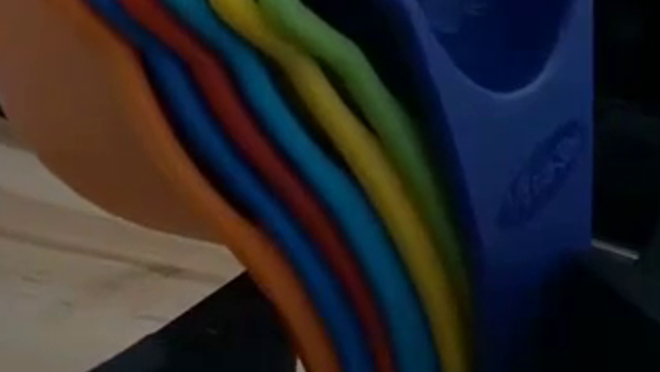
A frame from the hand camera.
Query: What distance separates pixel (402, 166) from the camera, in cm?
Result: I'd estimate 7.8 cm.
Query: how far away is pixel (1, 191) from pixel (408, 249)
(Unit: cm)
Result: approx 32.4 cm
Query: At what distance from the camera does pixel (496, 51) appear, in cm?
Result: 8.8 cm, roughly.
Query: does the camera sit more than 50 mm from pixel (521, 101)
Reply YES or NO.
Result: YES.
